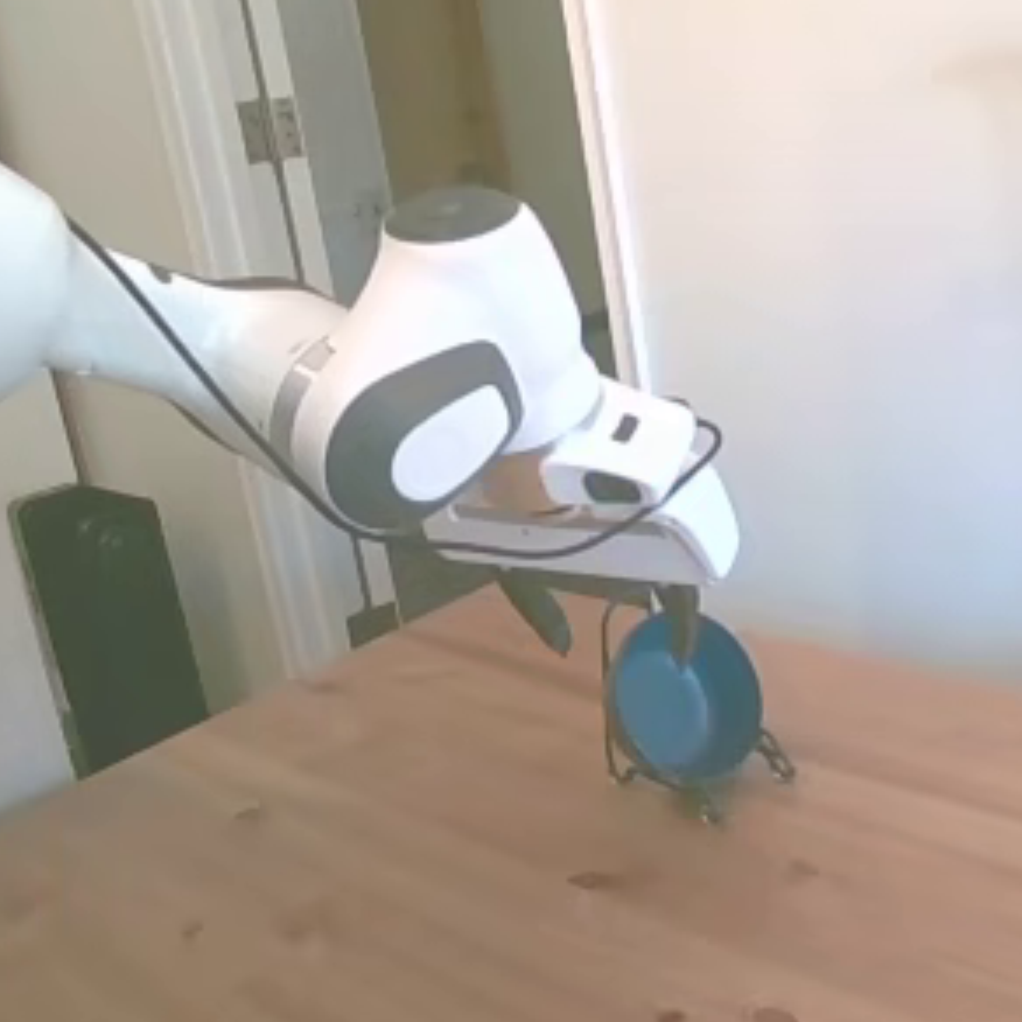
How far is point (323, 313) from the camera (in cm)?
70.9
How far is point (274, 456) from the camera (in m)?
0.68
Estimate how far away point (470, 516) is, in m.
0.83
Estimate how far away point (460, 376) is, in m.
0.67
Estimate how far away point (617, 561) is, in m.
0.81
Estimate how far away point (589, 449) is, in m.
0.75
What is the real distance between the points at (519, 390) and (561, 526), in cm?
12.9
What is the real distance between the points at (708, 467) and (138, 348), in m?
0.31
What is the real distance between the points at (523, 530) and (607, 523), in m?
0.06
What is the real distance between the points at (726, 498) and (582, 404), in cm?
10.7
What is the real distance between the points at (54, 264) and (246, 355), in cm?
17.6
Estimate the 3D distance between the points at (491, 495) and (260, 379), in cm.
14.8
